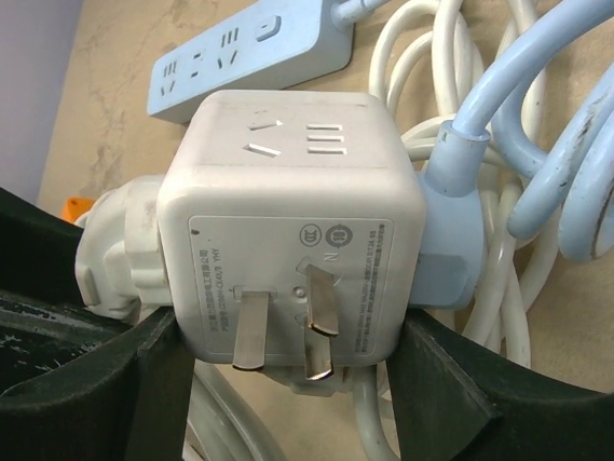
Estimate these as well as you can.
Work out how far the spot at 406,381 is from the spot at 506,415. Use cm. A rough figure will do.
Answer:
roughly 6 cm
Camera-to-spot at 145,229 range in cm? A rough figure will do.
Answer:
roughly 11 cm
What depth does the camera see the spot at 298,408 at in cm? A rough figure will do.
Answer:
roughly 23 cm
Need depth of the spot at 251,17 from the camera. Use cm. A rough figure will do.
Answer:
roughly 26 cm
